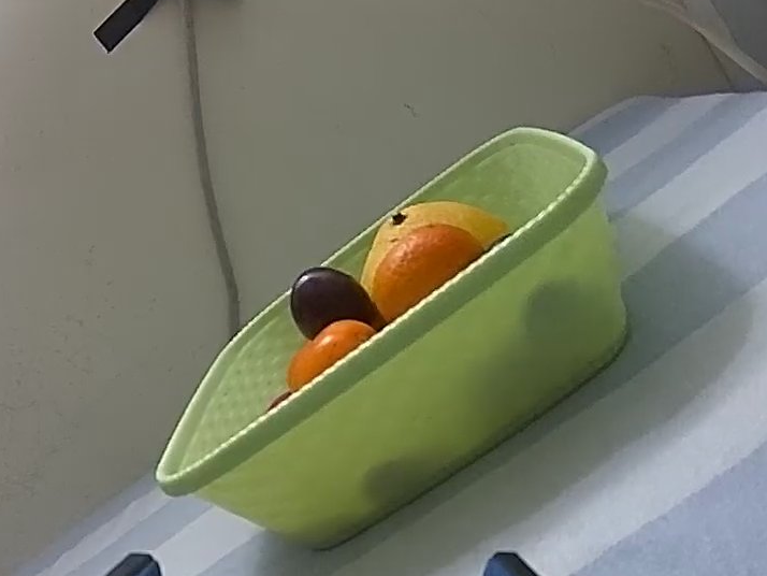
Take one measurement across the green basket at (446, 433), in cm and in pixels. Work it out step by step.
Real span: about 14.1 cm
Edges: (213, 502), (601, 210)
Span in the image = sqrt((601 - 213)^2 + (502 - 210)^2) = 486 px
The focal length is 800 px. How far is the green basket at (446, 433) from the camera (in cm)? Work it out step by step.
Distance from the camera = focal length * real span / span in the image = 800 * 14.1 / 486 = 23.2 cm
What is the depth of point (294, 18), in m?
0.48
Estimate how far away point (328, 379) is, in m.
0.21
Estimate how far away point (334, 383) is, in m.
0.21
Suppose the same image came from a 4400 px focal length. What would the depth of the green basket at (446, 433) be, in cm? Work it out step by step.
Distance from the camera = focal length * real span / span in the image = 4400 * 14.1 / 486 = 127.7 cm
